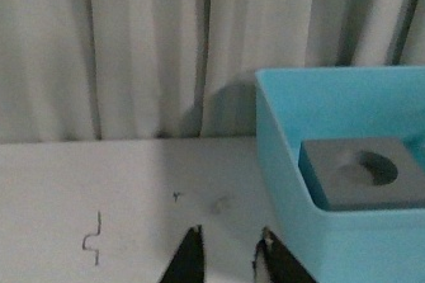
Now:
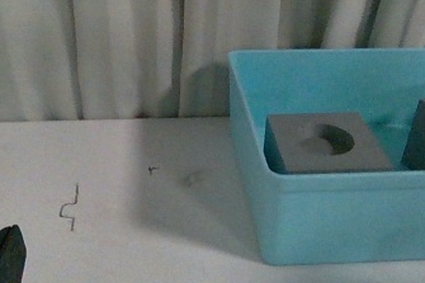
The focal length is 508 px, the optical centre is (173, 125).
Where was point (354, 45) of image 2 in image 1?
[386, 60]
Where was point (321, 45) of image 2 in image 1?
[352, 61]
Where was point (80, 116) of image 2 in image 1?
[98, 136]
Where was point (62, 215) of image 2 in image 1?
[85, 247]
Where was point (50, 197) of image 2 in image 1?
[71, 226]
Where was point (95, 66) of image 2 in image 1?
[115, 85]
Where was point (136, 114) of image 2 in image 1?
[156, 134]
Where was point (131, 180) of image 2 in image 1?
[155, 207]
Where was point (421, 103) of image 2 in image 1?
out of view
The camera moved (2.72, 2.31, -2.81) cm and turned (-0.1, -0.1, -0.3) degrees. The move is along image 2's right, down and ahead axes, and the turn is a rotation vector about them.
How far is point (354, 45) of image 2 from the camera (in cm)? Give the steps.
Match in image 1: (386, 60)
Lens distortion: small
Without the rotation = (386, 60) rotated by (0.1, 0.1, 0.3) degrees = (387, 60)
Shift in x = 387 - 354 = 33 px
Pixels from centre = 387 - 173 = 214 px
Depth = (focal length · move right - pixels from centre · move ahead) / shift = (508 · 2.72 - 214 · (-2.81)) / 33 = (1381.76 - (-601.34)) / 33 = 1983.1 / 33 = 60.1 cm
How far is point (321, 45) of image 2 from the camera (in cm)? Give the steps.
Match in image 1: (352, 61)
Lens distortion: small
Without the rotation = (352, 61) rotated by (0.1, 0.1, 0.3) degrees = (353, 61)
Shift in x = 353 - 321 = 32 px
Pixels from centre = 353 - 173 = 180 px
Depth = (focal length · move right - pixels from centre · move ahead) / shift = (508 · 2.72 - 180 · (-2.81)) / 32 = (1381.76 - (-505.8)) / 32 = 1887.56 / 32 = 59.0 cm
